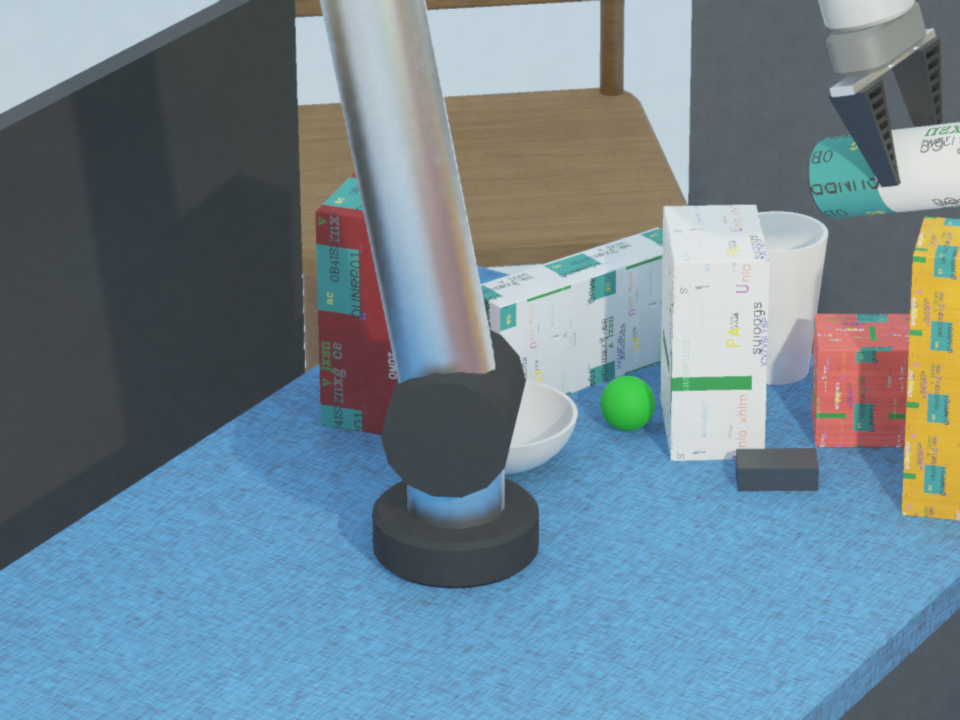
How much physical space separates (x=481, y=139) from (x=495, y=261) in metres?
0.284

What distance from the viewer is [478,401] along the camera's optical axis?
8.837 feet

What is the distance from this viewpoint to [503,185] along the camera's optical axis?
4447 millimetres

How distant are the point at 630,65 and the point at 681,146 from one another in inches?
12.25

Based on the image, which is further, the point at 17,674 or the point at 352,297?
the point at 352,297

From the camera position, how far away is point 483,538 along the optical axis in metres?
2.741

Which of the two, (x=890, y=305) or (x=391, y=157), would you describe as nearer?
(x=391, y=157)

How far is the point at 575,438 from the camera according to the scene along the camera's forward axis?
2949 millimetres

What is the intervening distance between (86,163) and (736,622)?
0.659 meters

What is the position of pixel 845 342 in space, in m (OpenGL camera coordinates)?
(0.260, 0.012, -2.910)

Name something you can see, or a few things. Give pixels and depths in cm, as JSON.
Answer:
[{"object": "box", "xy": [713, 331], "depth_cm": 287.2}]

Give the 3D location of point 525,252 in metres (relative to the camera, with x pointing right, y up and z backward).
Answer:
(0.048, 0.113, -4.318)

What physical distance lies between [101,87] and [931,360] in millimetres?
674

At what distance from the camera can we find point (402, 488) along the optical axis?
9.207 feet

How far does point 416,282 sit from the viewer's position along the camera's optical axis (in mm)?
2677

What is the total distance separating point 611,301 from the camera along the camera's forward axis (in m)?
3.006

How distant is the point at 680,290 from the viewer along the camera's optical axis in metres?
2.857

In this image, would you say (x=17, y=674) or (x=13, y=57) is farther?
(x=13, y=57)
